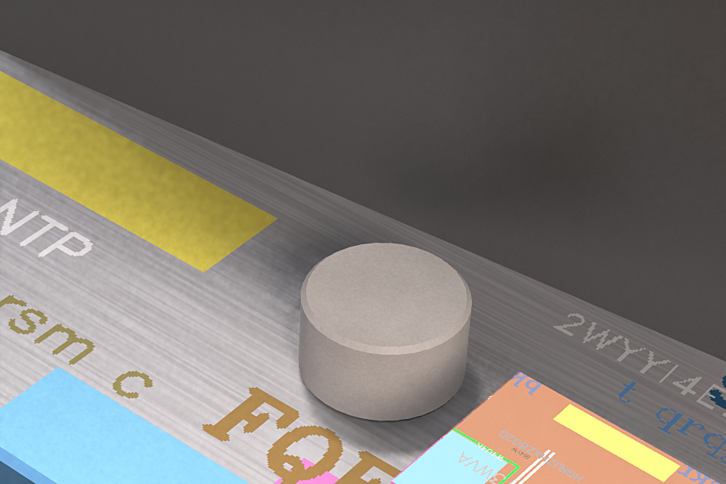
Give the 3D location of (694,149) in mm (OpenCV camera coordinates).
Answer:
(81, -23, 519)

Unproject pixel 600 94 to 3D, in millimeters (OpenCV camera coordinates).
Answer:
(59, -36, 527)

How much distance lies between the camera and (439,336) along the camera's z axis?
515 mm

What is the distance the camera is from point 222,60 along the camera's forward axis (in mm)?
595

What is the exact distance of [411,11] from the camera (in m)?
0.547

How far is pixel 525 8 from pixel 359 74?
0.199ft

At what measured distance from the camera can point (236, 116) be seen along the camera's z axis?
0.604 metres

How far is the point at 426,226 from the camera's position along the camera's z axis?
58.4 centimetres

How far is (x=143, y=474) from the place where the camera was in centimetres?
50.9

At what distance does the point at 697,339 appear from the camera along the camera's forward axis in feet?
1.807

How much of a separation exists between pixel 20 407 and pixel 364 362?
86 mm

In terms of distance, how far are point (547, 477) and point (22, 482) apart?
132 mm

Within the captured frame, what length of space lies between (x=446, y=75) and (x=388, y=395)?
8.8 centimetres

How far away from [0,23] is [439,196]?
154 millimetres

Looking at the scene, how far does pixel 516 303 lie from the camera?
564mm

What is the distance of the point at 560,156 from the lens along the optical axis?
544 millimetres

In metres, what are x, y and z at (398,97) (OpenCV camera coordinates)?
(0.009, -0.038, 0.565)

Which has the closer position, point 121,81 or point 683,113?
point 683,113

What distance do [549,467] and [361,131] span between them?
0.145 meters

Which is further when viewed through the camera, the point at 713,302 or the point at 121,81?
the point at 121,81
